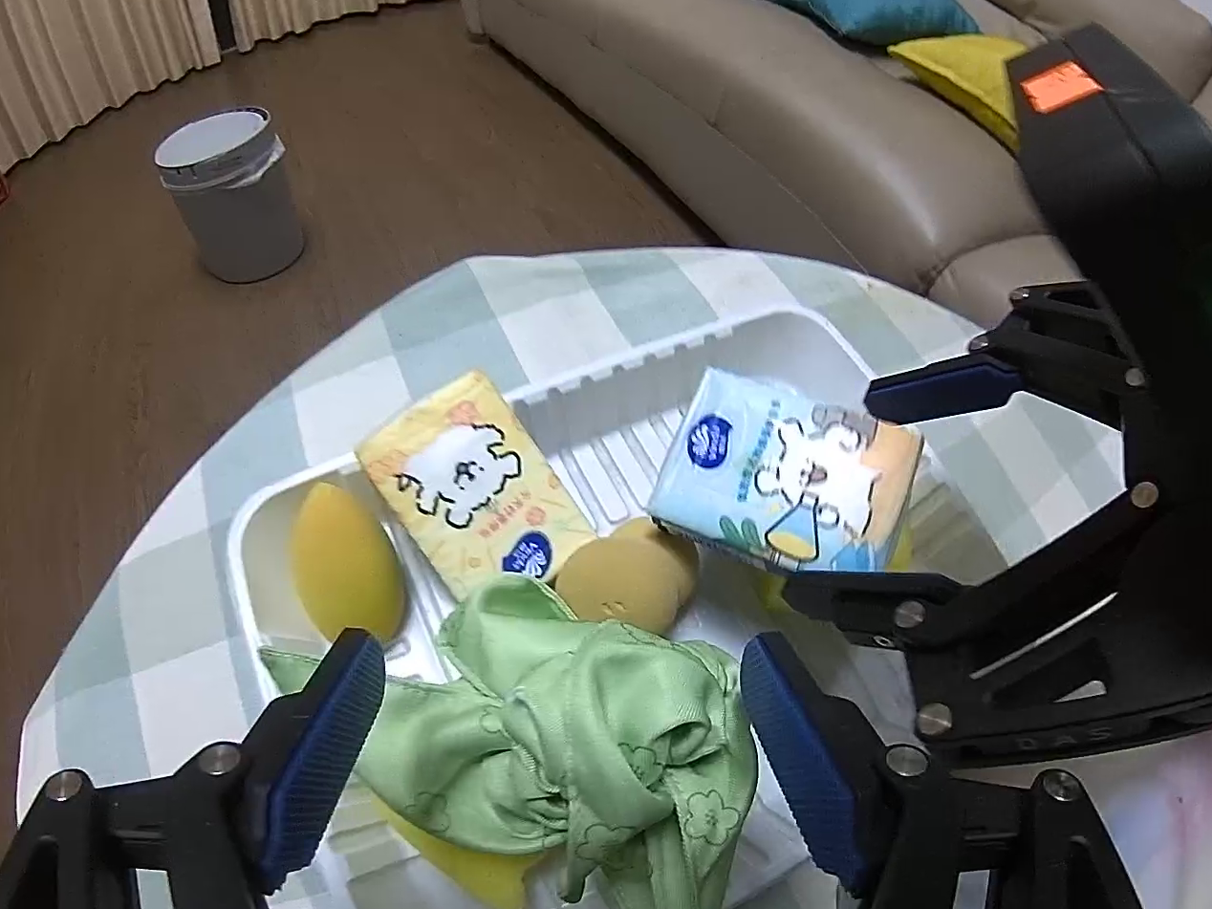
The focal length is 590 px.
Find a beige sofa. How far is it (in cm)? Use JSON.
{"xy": [756, 97], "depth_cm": 67.5}
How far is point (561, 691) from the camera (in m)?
0.121
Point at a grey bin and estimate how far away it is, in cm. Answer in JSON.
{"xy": [230, 192], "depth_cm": 75.6}
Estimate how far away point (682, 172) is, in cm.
92.3
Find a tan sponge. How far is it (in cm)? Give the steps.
Location: (632, 584)
Endpoints: (577, 548), (684, 608)
Apparent size = sqrt((684 - 577)^2 + (608 - 548)^2) = 123 px
Actual size: about 4.0 cm
Depth = focal length * actual size / apparent size = 590 * 4.0 / 123 = 19.2 cm
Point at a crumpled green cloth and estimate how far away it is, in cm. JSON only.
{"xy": [584, 737], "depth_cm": 11.3}
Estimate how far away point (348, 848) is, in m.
0.150
